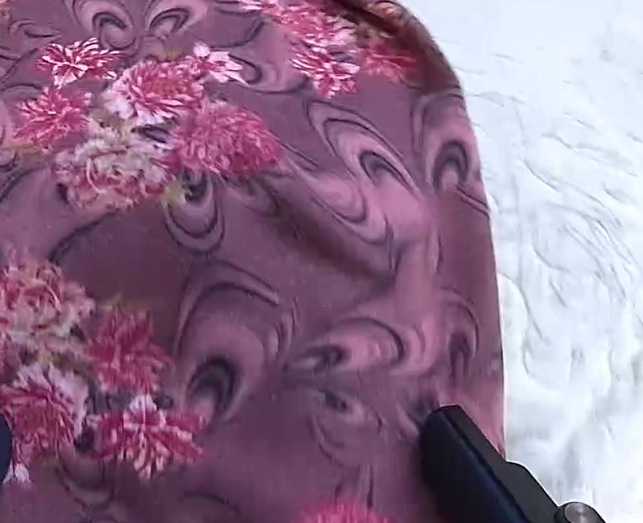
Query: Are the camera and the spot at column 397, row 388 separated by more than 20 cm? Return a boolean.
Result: false
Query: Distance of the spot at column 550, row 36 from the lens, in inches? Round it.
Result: ~7 in
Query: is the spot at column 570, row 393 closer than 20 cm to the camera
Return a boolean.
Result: true
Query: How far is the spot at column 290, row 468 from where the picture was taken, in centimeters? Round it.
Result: ~10 cm
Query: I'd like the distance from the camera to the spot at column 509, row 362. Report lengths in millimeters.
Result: ~120 mm
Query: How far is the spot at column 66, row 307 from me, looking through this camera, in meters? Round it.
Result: ~0.10 m
